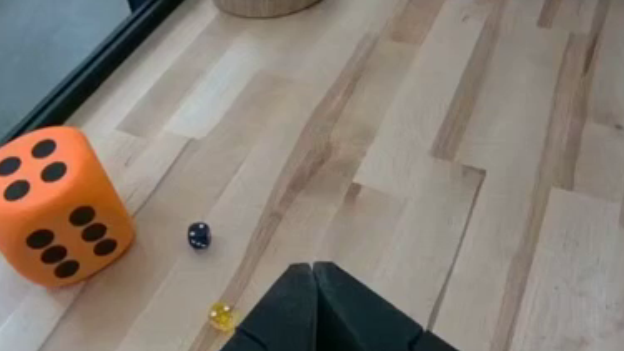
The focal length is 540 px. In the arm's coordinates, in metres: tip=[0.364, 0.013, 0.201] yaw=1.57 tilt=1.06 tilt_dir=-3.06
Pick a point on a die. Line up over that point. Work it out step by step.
Die: pixel (54, 215)
Going straight down, the gripper lands: below the image
Offset right in the image: about -0.163 m
Offset up in the image: about 0.145 m
Image right, in the arm's axes = (cos(yaw), sin(yaw)) = (cos(1.57), sin(1.57)) = (0.001, 1.000)
Image up, in the arm's axes = (-sin(yaw), cos(yaw)) = (-1.000, 0.001)
Move = offset right * image right + offset up * image up = -0.163 * (0.001, 1.000) + 0.145 * (-1.000, 0.001) = (-0.145, -0.163) m
Target = tip + move = (0.364, 0.013) + (-0.145, -0.163) = (0.219, -0.150) m
Length of the move = sqrt((-0.145)^2 + (-0.163)^2) = 0.218 m
Lined up to begin with (within 0.02 m)? 0.218 >= 0.02, so no
